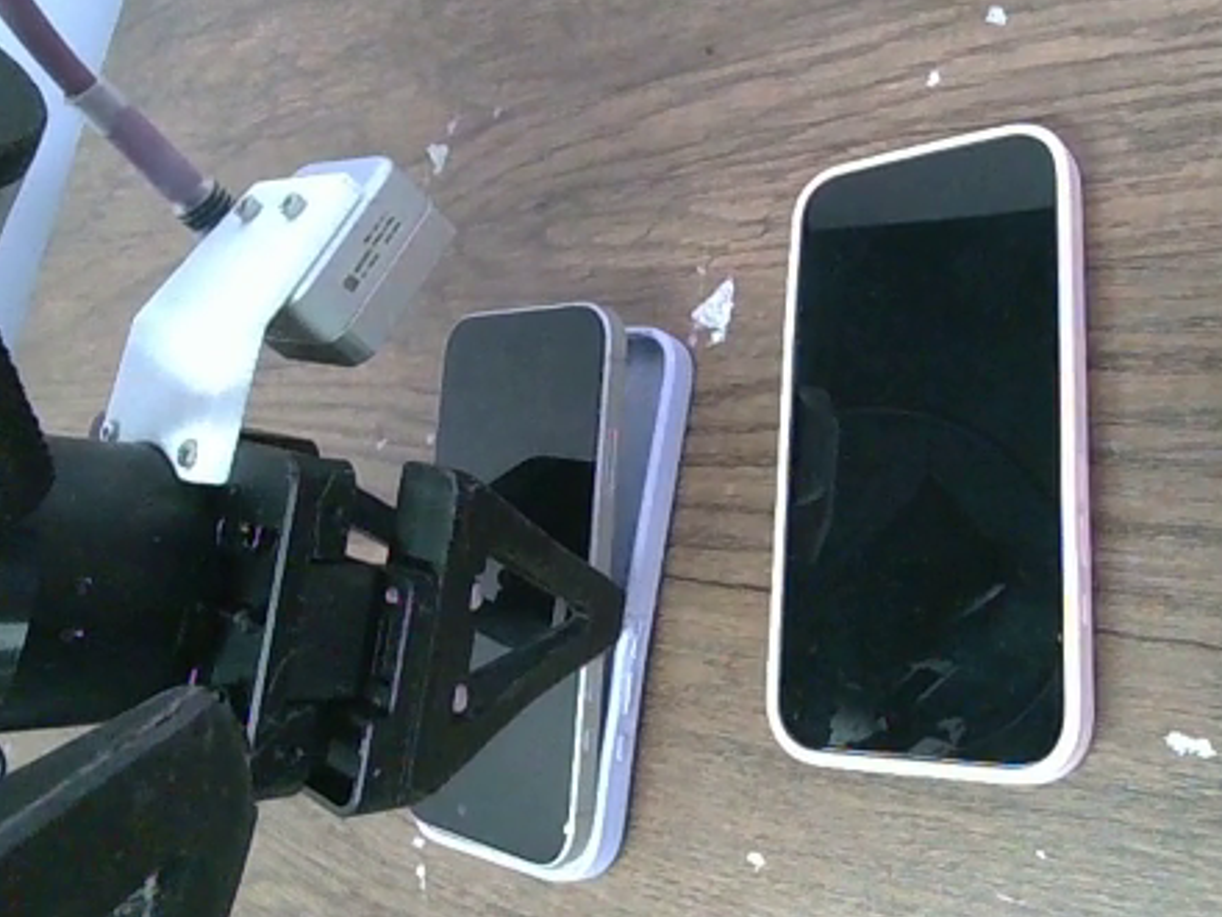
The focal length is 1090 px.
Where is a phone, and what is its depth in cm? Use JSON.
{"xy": [928, 651], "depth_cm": 23.9}
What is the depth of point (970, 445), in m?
0.247
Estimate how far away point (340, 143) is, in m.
0.465
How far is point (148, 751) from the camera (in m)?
0.080
